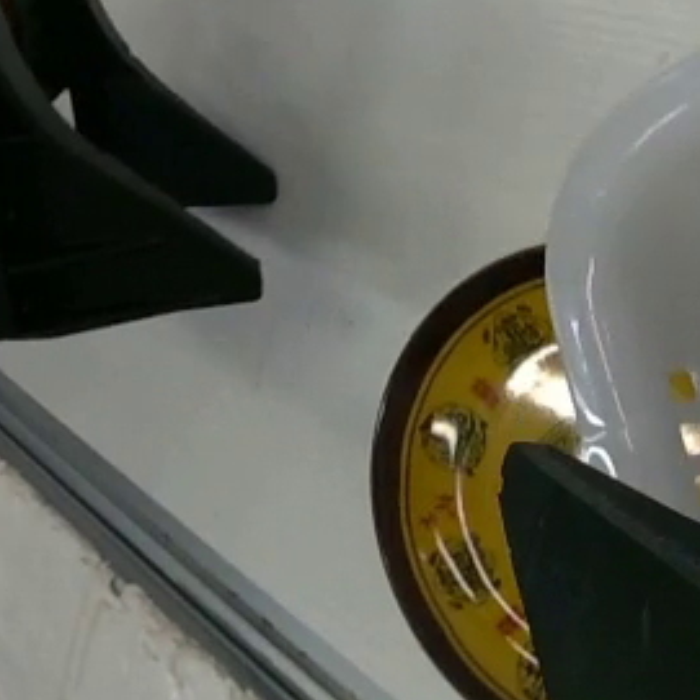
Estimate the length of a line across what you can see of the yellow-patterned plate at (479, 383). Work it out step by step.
Actual size ≈ 13.1 cm
Edges: (457, 687), (485, 269)
Size in pixels = √((485 - 457)² + (687 - 269)²) = 419 px
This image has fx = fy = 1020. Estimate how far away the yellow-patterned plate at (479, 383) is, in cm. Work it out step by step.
Depth = focal length × actual size / size in pixels = 1020 × 13.1 / 419 = 31.9 cm
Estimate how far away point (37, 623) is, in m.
0.514
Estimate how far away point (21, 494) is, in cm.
52.8
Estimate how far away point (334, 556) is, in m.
0.377
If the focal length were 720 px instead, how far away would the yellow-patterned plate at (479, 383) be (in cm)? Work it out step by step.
Depth = focal length × actual size / size in pixels = 720 × 13.1 / 419 = 22.5 cm
